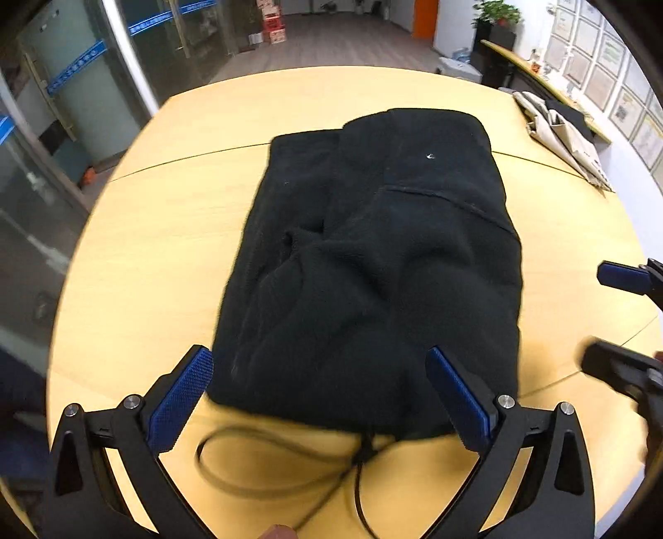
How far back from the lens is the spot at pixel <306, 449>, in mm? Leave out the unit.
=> 179
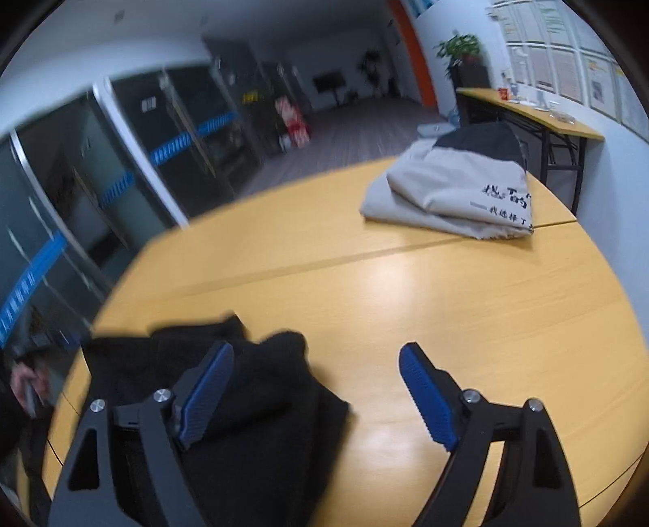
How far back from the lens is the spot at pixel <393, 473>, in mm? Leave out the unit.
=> 145
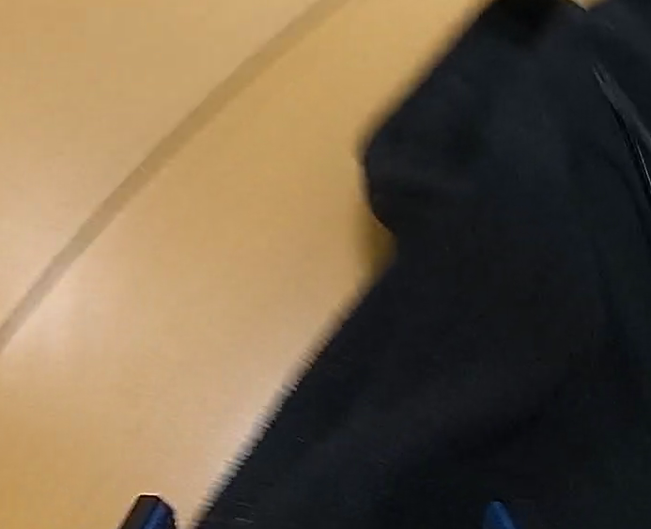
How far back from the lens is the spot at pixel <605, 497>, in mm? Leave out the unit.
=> 168
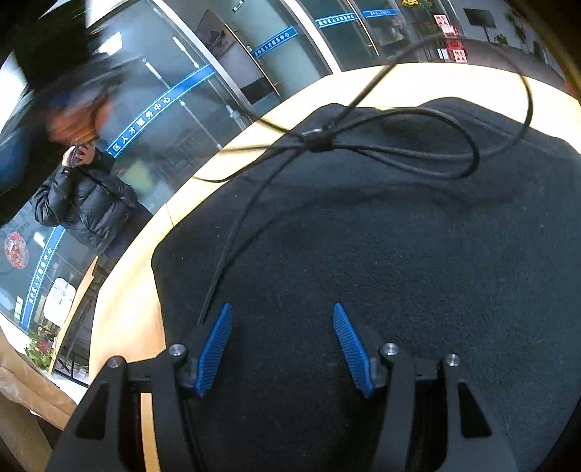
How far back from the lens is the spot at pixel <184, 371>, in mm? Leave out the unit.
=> 65
